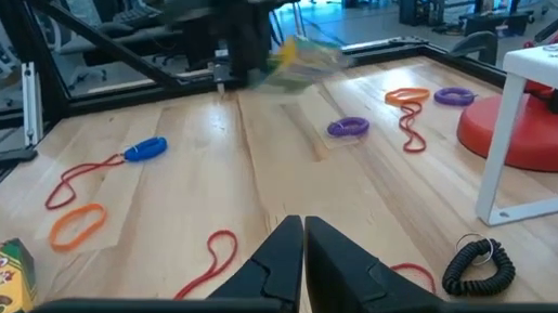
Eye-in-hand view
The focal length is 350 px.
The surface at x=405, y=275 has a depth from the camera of 0.250 meters.
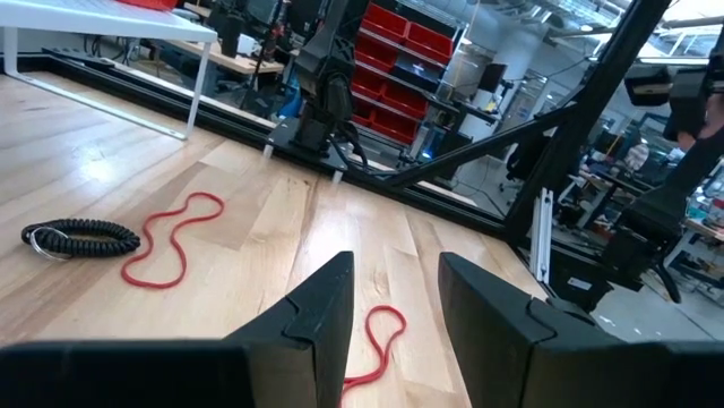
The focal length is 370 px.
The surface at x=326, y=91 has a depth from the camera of 0.503 meters.
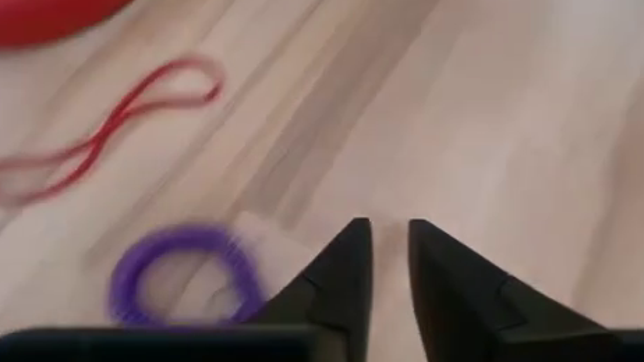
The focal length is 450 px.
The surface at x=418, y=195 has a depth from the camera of 0.190 meters.
